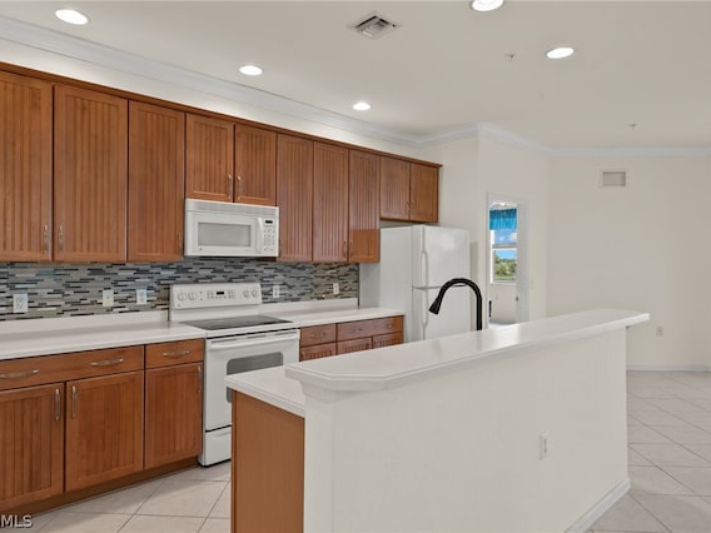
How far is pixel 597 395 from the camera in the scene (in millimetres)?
2497

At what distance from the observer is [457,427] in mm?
1584

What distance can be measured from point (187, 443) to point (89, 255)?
1287 millimetres

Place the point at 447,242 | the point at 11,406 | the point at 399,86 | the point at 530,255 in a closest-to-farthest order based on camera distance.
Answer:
the point at 11,406 < the point at 399,86 < the point at 447,242 < the point at 530,255

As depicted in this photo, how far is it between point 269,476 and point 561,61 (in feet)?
10.5

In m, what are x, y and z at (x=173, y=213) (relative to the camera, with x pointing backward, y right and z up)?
(-3.09, -1.22, 0.36)

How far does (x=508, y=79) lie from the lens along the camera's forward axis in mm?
3534

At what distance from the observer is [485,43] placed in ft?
9.67

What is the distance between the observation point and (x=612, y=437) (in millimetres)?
2652

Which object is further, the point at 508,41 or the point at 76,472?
the point at 508,41

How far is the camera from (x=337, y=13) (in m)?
2.59

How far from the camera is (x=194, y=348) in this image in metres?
2.89

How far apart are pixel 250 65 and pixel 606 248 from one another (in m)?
4.88

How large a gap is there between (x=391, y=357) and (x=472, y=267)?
3.54 m

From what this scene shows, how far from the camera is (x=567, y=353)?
2.23 metres

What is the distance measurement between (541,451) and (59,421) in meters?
2.37

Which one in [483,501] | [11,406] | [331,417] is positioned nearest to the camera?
[331,417]

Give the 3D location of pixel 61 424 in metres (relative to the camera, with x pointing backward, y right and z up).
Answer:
(-2.38, -1.53, -0.83)

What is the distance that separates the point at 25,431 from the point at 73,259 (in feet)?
3.11

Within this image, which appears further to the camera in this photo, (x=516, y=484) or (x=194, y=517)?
(x=194, y=517)

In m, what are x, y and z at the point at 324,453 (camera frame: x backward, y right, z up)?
(-1.19, -0.08, -0.48)

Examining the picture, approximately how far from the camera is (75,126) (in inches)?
105
